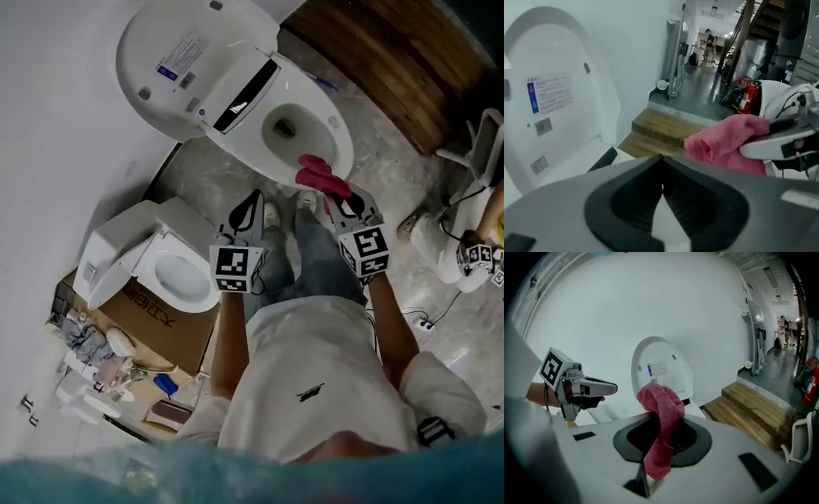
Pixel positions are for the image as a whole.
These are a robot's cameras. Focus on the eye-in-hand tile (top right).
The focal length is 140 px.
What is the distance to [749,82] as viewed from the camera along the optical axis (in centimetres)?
151.7

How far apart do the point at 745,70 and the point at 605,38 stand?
220.7 centimetres

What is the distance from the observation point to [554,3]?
23.0cm

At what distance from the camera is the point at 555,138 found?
36.4cm

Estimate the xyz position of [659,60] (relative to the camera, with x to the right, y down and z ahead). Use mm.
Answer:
(-24, -761, 1439)

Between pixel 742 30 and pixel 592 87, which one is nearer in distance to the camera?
pixel 592 87

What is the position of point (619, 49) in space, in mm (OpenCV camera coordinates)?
(-246, -435, 675)

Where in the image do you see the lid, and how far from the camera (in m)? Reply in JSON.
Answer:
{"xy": [547, 97], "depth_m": 0.311}

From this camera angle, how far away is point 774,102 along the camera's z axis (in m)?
0.880

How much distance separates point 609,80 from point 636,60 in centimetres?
55.1

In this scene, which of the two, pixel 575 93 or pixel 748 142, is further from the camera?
pixel 575 93

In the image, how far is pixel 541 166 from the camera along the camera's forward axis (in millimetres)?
324

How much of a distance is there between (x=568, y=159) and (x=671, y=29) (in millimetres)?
1657

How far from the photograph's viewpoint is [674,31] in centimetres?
140.4

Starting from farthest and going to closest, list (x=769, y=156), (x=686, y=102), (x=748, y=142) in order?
(x=686, y=102), (x=748, y=142), (x=769, y=156)

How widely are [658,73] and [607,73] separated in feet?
4.029

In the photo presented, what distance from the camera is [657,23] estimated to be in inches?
39.80

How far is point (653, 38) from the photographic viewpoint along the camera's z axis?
1050 mm

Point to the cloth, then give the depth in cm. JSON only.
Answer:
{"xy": [728, 140], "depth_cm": 18.0}
